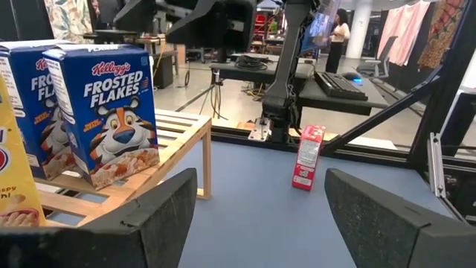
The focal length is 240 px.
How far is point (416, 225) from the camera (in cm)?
5.9
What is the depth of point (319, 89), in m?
1.100
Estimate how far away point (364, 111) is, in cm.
96.3
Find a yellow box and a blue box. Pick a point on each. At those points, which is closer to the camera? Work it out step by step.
Yellow box: at (20, 205), depth ≈ 14.8 cm
Blue box: at (24, 68), depth ≈ 19.4 cm
Compare the depths: 14.8 < 19.4
Answer: yellow box
